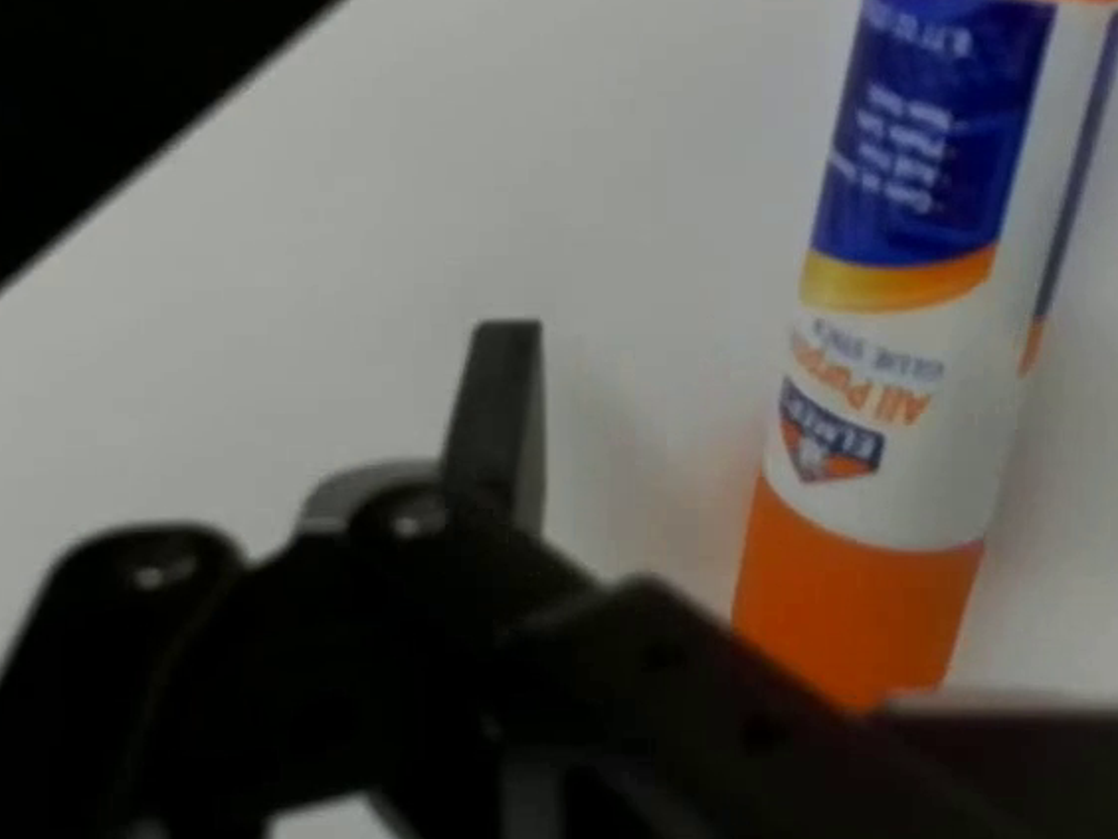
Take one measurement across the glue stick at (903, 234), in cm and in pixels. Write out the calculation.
Actual span ≈ 2.4 cm
Edge pixels: (815, 211), (1056, 276)
Span in the image = √((1056 - 815)² + (276 - 211)²) = 250 px
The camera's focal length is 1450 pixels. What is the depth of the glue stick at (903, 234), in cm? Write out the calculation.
Depth = focal length × actual span / span in the image = 1450 × 2.4 / 250 = 13.9 cm
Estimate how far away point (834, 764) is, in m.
0.081
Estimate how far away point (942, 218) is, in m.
0.137
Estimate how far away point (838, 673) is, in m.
0.157
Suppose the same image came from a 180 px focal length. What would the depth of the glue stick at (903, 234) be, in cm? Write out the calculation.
Depth = focal length × actual span / span in the image = 180 × 2.4 / 250 = 1.7 cm
